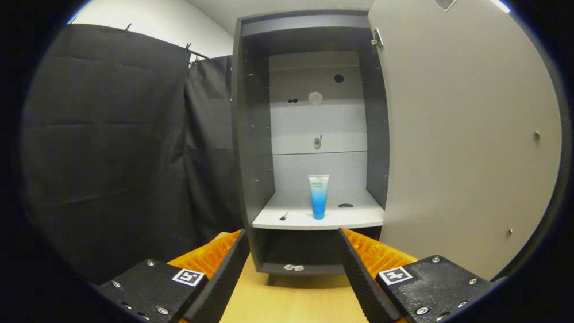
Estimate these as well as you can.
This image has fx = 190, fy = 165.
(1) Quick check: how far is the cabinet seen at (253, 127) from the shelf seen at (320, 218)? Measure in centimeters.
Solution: 32.5 cm
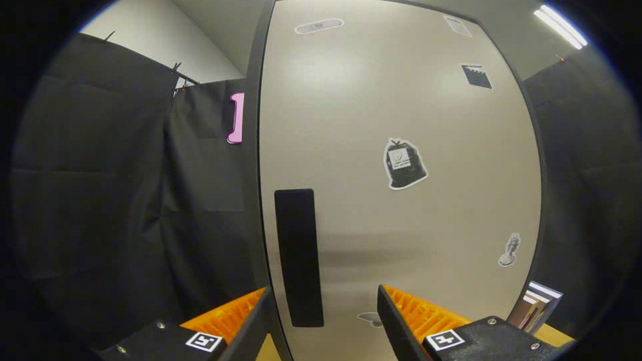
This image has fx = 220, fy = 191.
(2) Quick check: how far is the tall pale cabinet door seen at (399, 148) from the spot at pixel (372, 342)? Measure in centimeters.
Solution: 23.8 cm
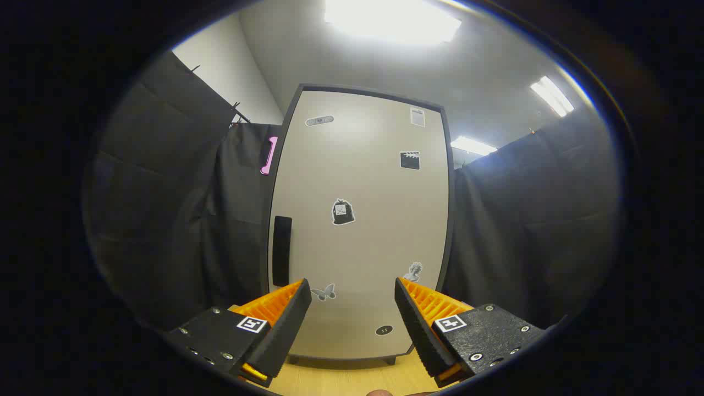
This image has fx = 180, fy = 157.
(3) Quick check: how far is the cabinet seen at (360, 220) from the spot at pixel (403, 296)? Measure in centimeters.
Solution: 20.4 cm
